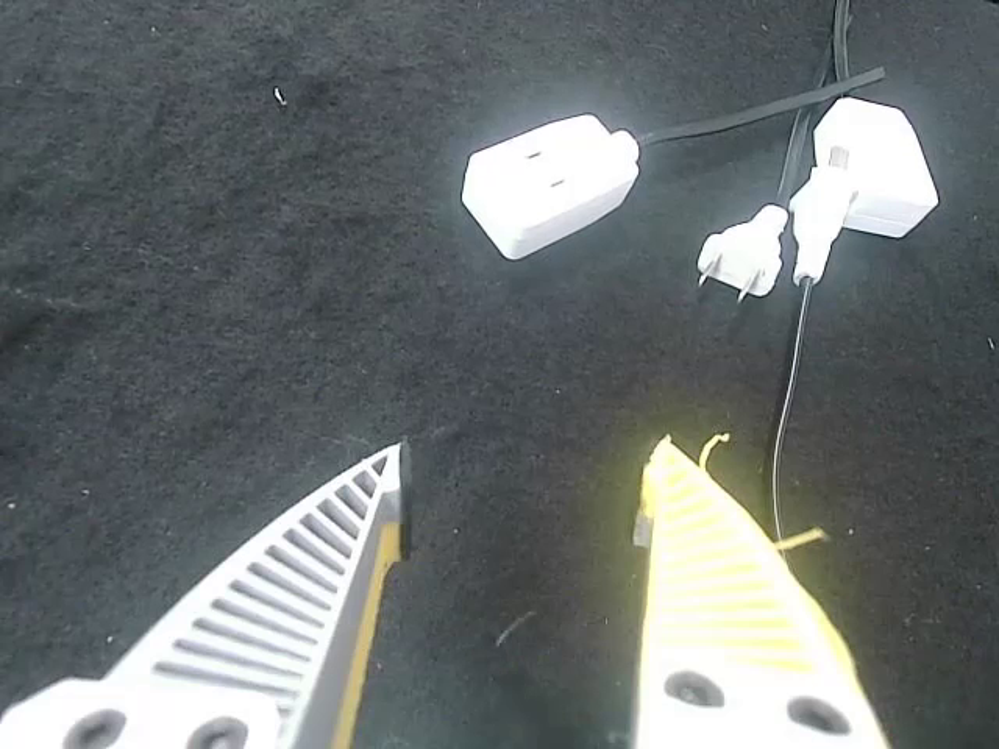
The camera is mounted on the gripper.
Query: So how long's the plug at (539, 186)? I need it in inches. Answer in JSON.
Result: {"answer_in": 2.3}
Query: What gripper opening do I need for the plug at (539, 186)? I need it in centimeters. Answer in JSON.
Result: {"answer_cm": 3.3}
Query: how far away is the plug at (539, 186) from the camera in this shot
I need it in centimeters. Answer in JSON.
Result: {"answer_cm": 20.7}
